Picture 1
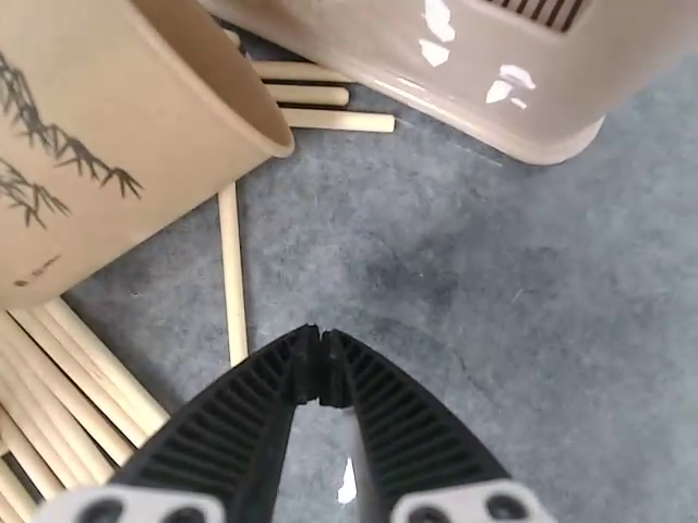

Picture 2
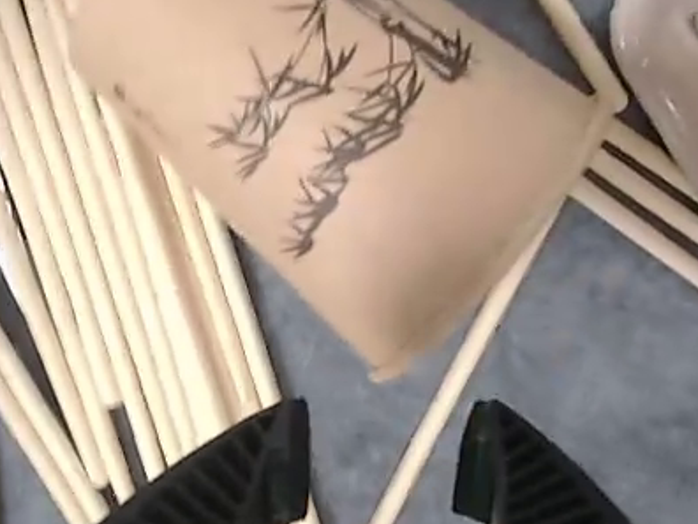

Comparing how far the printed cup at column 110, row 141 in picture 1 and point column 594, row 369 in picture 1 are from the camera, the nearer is the printed cup at column 110, row 141 in picture 1.
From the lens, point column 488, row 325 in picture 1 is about 16.4 cm away.
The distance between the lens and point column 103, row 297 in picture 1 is 17.2 cm.
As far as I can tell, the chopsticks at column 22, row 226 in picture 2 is 21.3 cm from the camera.
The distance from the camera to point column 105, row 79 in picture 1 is 9.9 cm.
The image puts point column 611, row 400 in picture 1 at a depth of 16.1 cm.
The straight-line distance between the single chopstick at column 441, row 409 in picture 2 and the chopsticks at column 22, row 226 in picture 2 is 12.2 cm.
